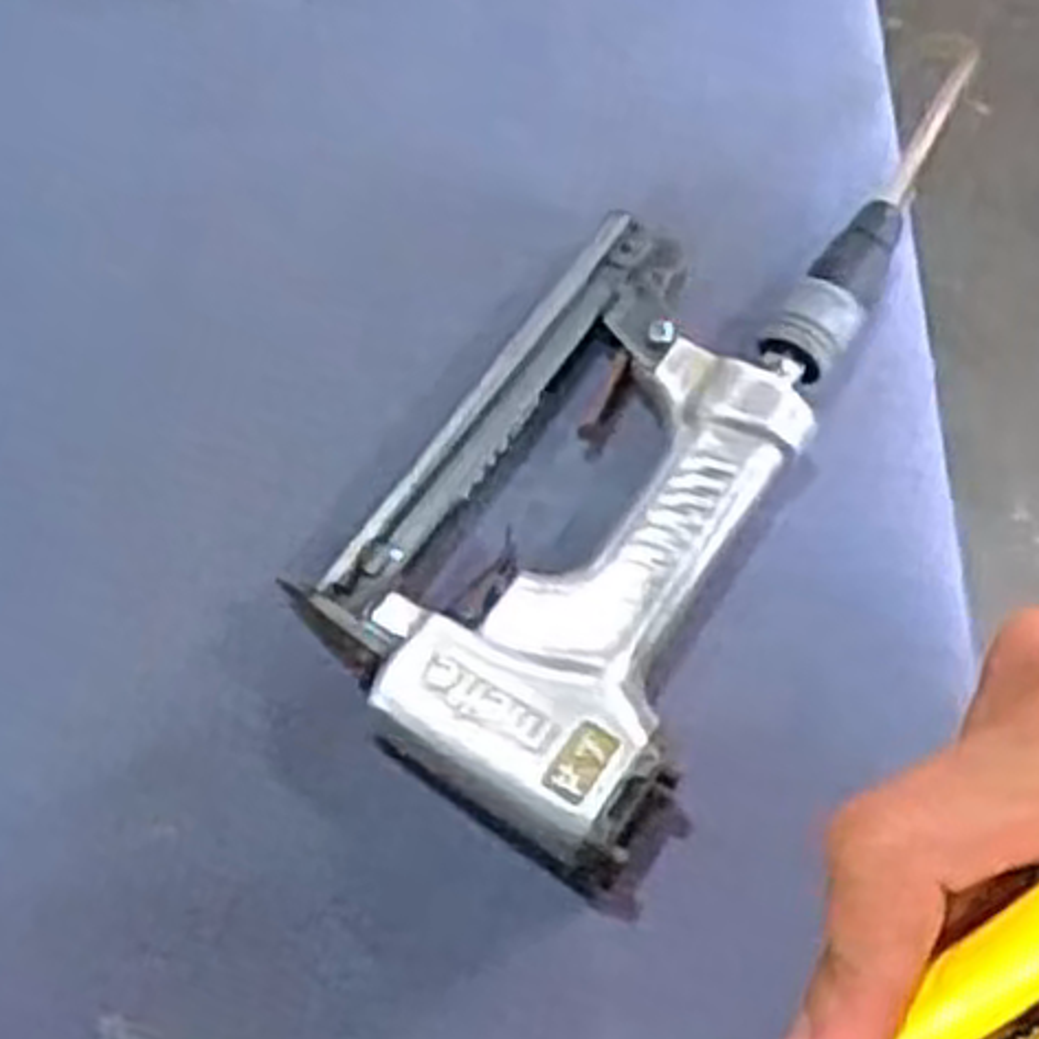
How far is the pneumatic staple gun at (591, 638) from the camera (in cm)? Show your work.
Edge pixels: (889, 196), (473, 816)
Actual size ≈ 24.5 cm
Size in the image = √((889 - 473)² + (816 - 196)²) = 747 px
Focal length ≈ 1650 px
Distance from the camera = focal length · actual size / size in the image = 1650 · 24.5 / 747 = 54.1 cm
